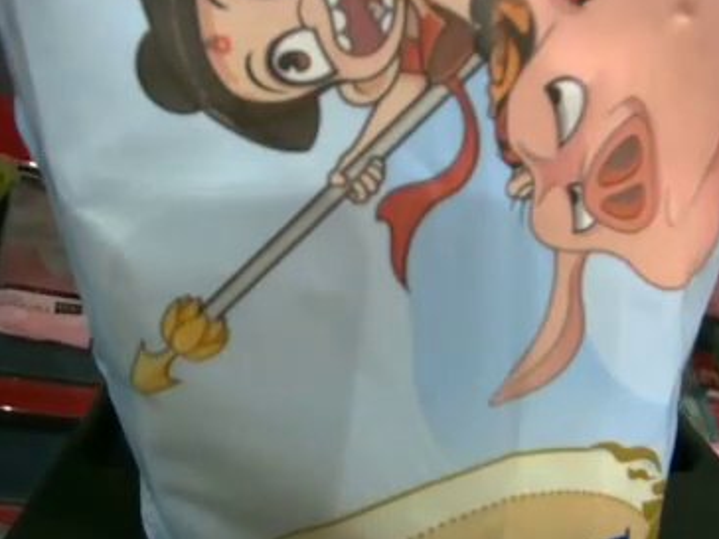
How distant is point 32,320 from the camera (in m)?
0.674

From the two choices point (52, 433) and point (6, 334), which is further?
point (52, 433)

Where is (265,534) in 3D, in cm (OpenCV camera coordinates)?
(-1.0, 2.9, 6.8)

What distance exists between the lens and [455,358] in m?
0.064

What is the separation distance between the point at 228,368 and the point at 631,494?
4.6cm

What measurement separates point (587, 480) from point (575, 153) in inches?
1.37

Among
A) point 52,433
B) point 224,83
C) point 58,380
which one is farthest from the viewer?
point 52,433

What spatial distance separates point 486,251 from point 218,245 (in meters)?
0.025

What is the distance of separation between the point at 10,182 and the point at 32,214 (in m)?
0.059

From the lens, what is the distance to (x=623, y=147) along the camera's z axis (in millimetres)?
64

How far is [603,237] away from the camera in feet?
0.214

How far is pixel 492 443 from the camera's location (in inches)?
2.64

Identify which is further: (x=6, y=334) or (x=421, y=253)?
(x=6, y=334)

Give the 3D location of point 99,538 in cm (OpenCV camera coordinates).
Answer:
(-3.1, 3.2, 7.3)

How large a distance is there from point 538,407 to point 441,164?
0.089 ft

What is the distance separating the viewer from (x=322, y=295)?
6.1 centimetres

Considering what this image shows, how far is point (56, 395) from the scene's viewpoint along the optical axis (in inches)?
26.87

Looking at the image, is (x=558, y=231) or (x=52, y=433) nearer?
(x=558, y=231)

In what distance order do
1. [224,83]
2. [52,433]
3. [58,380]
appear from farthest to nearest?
[52,433], [58,380], [224,83]

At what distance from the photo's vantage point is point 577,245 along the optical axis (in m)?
0.065

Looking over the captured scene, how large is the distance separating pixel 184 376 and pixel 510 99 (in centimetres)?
4.1

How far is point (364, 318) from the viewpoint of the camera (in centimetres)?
6.2

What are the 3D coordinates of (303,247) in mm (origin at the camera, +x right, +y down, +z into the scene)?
(-5, -2, 60)
